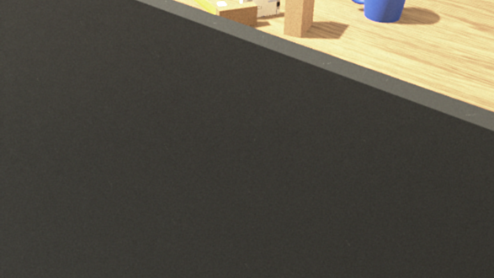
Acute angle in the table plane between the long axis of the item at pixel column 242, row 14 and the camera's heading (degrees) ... 68
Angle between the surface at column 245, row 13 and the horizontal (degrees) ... 90
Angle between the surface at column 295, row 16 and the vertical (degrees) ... 0
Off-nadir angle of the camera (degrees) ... 53
